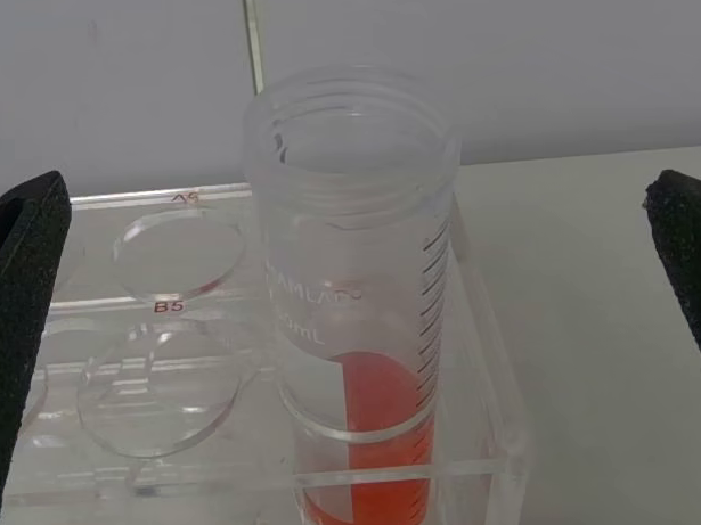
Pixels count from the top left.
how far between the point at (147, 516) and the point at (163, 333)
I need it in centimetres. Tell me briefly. I get 6.4 cm.
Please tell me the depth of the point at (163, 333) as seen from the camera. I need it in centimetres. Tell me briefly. It's about 25.2 cm away.
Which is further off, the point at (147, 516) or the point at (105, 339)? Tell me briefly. The point at (105, 339) is the farther one.
